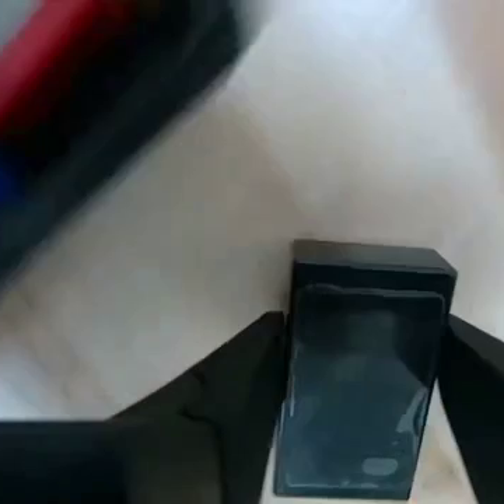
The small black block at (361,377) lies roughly 0.6 in from the fingertips.
